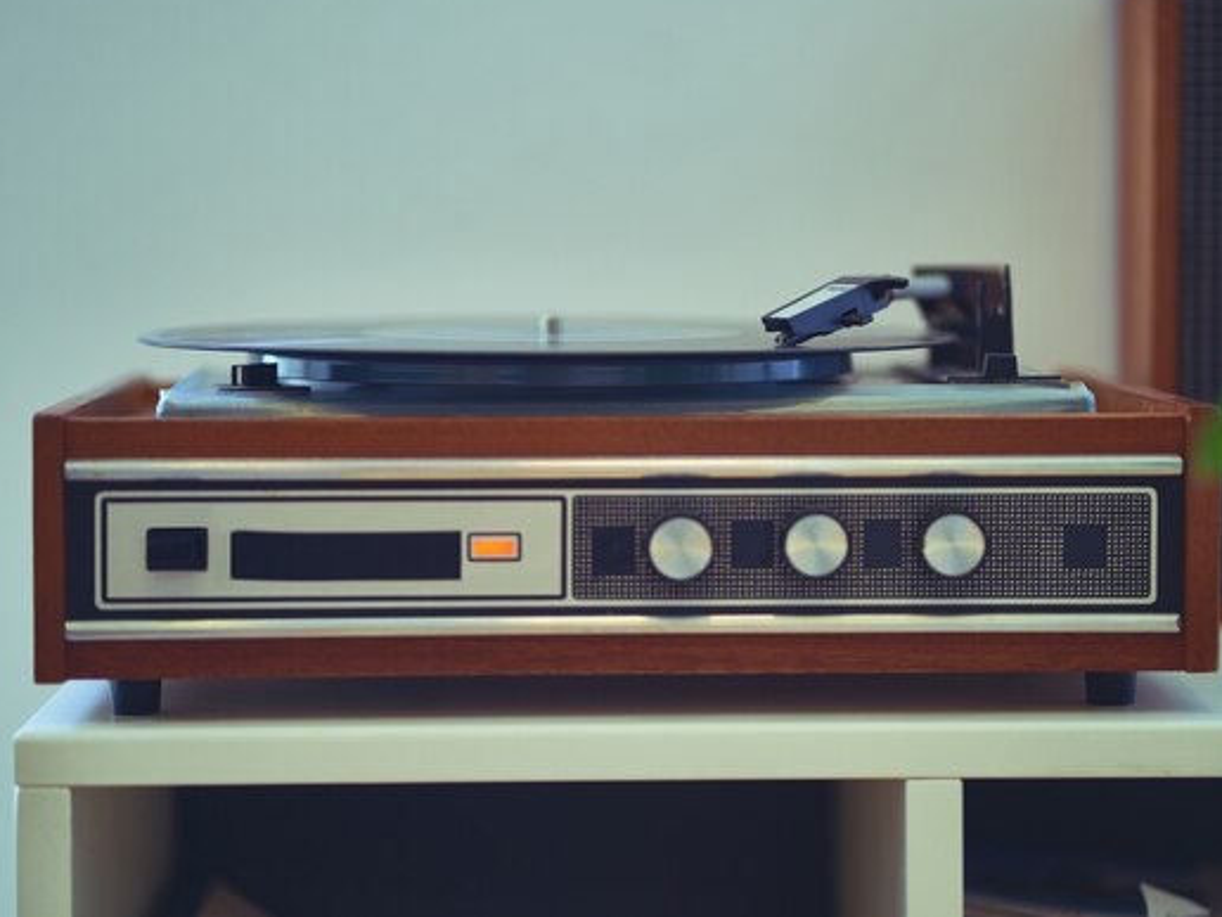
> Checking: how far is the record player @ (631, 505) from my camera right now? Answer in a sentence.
The record player @ (631, 505) has a depth from the camera of 41.2 inches.
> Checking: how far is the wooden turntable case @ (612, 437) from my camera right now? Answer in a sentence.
The wooden turntable case @ (612, 437) has a depth from the camera of 41.1 inches.
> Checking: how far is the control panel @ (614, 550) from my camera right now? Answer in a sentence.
The control panel @ (614, 550) has a depth from the camera of 41.3 inches.
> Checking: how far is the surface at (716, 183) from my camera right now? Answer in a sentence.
The surface at (716, 183) has a depth from the camera of 53.7 inches.
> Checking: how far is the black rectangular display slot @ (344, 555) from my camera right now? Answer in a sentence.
The black rectangular display slot @ (344, 555) has a depth from the camera of 41.1 inches.
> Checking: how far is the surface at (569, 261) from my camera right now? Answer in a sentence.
The surface at (569, 261) has a depth from the camera of 53.8 inches.
